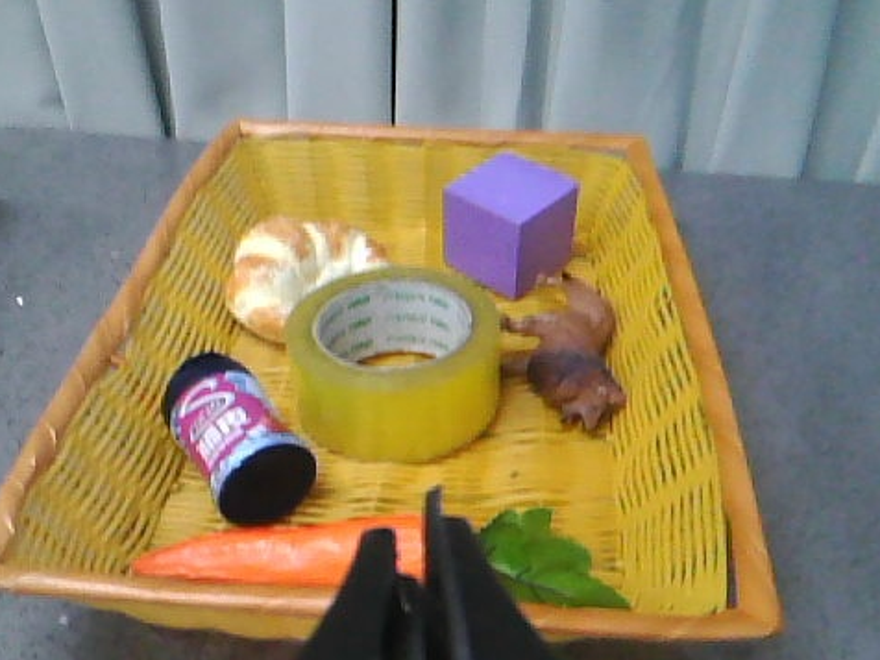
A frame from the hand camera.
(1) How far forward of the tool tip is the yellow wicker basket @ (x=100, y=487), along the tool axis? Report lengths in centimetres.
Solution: The yellow wicker basket @ (x=100, y=487): 24.8 cm.
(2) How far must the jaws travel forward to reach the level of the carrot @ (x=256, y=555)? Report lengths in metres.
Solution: Around 0.216 m forward.
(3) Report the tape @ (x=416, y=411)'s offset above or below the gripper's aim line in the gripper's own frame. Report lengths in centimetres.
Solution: For the arm to point straight at the tape @ (x=416, y=411), its up/down shift in gripper coordinates is 10.9 cm down.
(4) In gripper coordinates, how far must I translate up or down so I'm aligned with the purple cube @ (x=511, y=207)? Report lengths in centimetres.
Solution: The gripper's vertical error to the purple cube @ (x=511, y=207), expressed in its own frame, is 4.0 cm down.
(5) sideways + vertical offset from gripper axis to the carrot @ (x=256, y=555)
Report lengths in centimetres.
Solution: In gripper coordinates, pointing the fingers straight at the carrot @ (x=256, y=555) calls for a shift of 6.3 cm left and 13.7 cm down.
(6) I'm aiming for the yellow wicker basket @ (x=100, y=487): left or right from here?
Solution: I'm going with left.
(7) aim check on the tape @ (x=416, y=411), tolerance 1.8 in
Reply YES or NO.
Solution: NO
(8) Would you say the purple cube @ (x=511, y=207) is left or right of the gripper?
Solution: I'd say right.
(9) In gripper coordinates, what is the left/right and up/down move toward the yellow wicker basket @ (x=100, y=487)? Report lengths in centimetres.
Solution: Move the gripper 13.4 cm left and 12.5 cm down.
